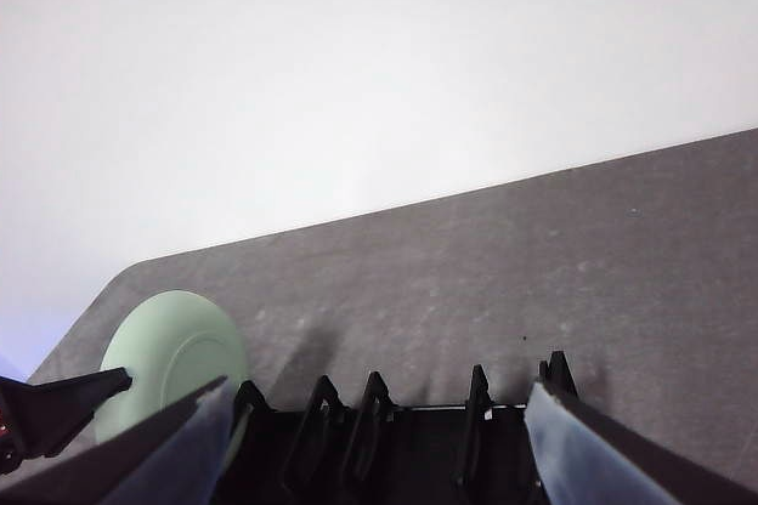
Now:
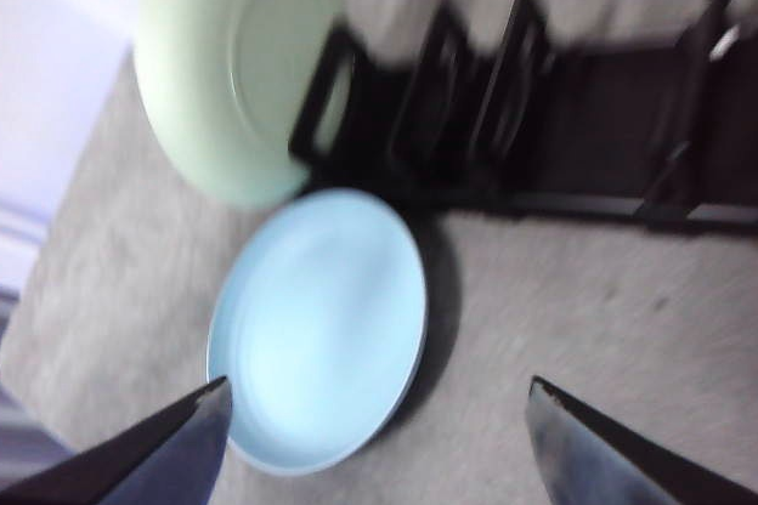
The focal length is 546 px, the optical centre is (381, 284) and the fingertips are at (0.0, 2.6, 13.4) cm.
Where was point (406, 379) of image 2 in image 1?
out of view
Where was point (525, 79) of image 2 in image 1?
[375, 427]
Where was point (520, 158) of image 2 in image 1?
[372, 484]
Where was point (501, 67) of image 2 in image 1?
[361, 419]
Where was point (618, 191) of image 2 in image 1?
out of view
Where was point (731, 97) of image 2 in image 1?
[499, 444]
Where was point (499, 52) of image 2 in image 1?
[361, 406]
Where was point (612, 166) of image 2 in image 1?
[431, 493]
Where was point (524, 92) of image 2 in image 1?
[374, 437]
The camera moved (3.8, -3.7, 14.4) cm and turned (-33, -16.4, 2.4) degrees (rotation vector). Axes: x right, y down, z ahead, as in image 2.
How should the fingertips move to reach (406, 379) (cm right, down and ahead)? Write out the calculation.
Same point in image 1: out of view, so can't triangulate
Estimated depth ≈ 32.0 cm
Right of the camera = (x - centre x) · depth / focal length = (406 - 381) · 32.0 / 546 = 1.5 cm
Down from the camera = (y - centre y) · depth / focal length = (379 - 284) · 32.0 / 546 = 5.6 cm
Offset = (right, down, depth) - fingertips = (1.5, 5.6, 32.0) - (0.0, 2.6, 13.4) = (1.5, 3.0, 18.6) cm
Would closing now pinch that exact spot? no
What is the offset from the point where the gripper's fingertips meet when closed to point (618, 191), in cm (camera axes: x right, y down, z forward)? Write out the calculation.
Same point in image 1: out of view, so can't triangulate
Estimated depth ≈ 29.3 cm
Right of the camera = (x - centre x) · depth / focal length = (618 - 381) · 29.3 / 546 = 12.7 cm
Down from the camera = (y - centre y) · depth / focal length = (191 - 284) · 29.3 / 546 = -5.0 cm
Offset = (right, down, depth) - fingertips = (12.7, -5.0, 29.3) - (0.0, 2.6, 13.4) = (12.7, -7.6, 15.9) cm
Would closing now pinch that exact spot? no
